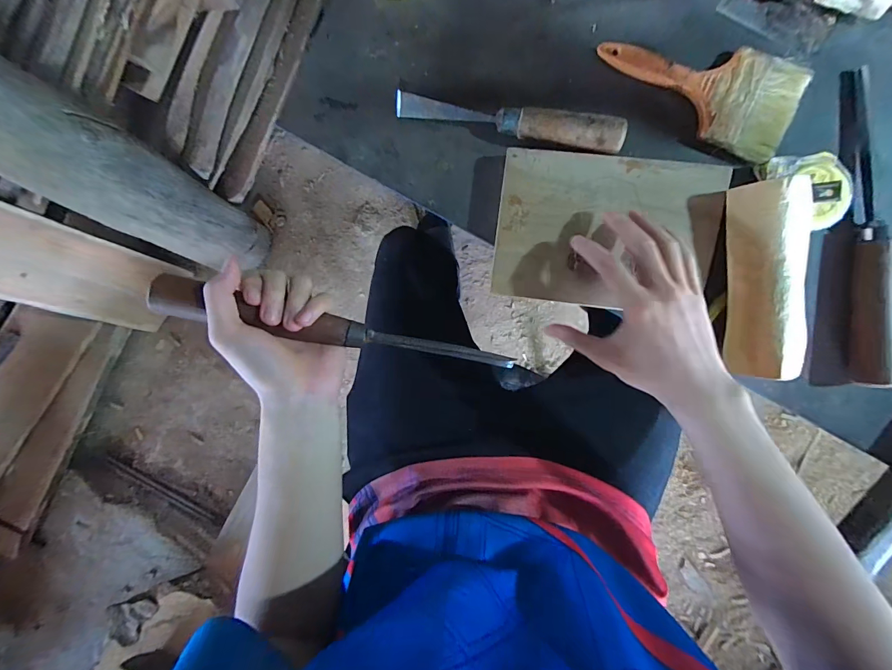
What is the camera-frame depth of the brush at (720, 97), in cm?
36.9
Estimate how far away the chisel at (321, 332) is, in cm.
32.5
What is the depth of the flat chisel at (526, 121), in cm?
37.6
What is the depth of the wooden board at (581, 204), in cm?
37.3
